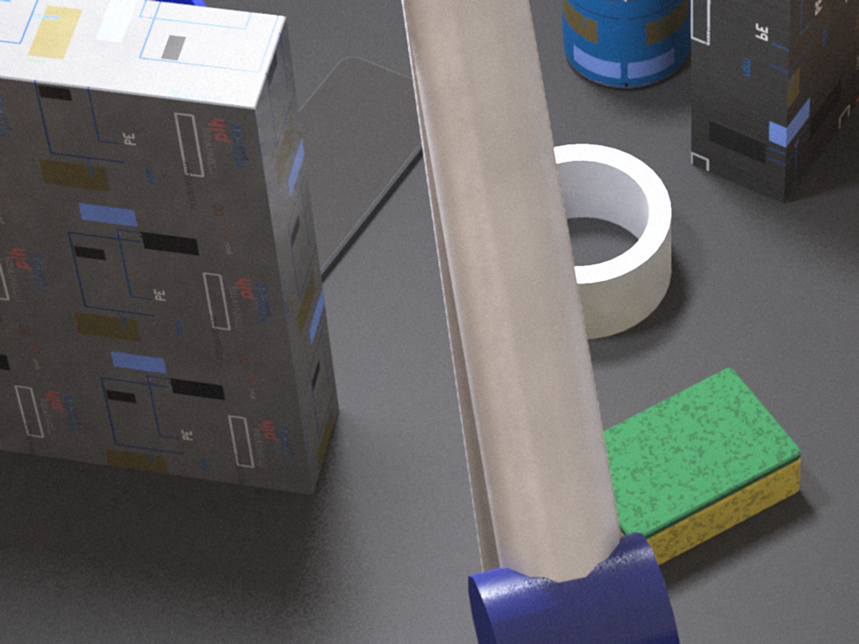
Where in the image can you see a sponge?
(699, 464)

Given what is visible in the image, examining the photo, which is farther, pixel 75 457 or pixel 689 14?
pixel 689 14

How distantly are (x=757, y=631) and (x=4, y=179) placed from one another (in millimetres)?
439

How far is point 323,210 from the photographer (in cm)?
186.8

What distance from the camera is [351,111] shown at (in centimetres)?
191.4

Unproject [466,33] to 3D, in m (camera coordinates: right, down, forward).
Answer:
(0.013, -0.104, 1.205)

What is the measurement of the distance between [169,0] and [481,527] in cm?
64.8

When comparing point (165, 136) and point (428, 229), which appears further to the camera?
point (428, 229)

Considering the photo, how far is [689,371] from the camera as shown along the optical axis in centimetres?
179.1

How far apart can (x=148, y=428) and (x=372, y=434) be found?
0.122m

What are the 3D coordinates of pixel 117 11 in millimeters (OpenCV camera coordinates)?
(-146, -145, 1565)

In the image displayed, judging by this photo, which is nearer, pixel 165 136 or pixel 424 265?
pixel 165 136

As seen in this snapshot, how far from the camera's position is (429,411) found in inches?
70.28

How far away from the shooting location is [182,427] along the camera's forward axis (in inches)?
68.18

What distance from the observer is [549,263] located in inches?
47.30

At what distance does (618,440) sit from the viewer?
172.2 cm

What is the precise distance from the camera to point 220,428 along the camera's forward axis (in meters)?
1.726

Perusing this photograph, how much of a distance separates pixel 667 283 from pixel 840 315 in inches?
3.77
